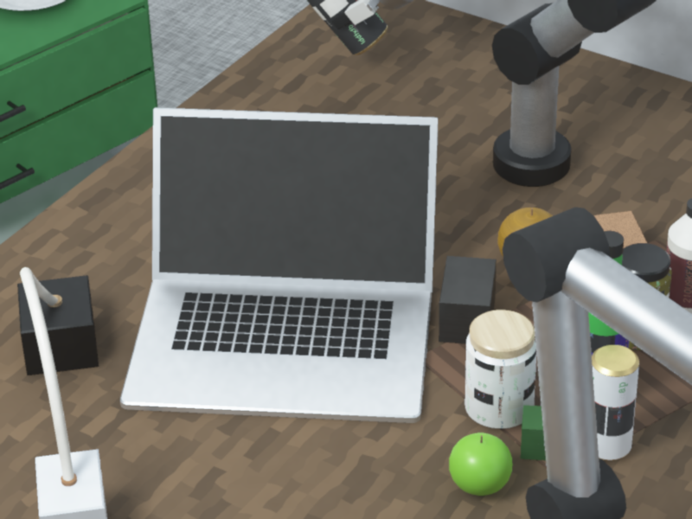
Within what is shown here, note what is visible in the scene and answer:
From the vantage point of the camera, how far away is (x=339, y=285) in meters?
2.513

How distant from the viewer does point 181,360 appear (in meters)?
2.407

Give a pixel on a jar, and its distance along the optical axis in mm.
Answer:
(500, 368), 2251 mm

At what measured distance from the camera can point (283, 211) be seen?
2.502 meters

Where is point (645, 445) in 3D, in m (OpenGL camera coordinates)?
(0.345, -0.214, -2.289)

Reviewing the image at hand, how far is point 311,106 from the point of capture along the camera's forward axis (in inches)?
112.86

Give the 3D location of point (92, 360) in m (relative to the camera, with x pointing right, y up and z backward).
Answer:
(-0.306, -0.122, -2.408)

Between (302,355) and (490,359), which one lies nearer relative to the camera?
(490,359)

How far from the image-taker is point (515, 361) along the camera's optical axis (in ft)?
7.382

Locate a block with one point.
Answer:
(532,433)

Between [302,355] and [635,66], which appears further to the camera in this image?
[635,66]

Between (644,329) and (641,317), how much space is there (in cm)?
1.2

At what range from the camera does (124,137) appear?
3.543m

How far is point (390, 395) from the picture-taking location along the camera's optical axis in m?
2.348

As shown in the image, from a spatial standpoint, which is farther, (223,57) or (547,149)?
(223,57)

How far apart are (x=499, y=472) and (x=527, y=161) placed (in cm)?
61.9

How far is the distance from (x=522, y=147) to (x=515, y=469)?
1.895 ft

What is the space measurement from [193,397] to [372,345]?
0.757ft

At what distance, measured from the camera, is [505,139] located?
2728 mm
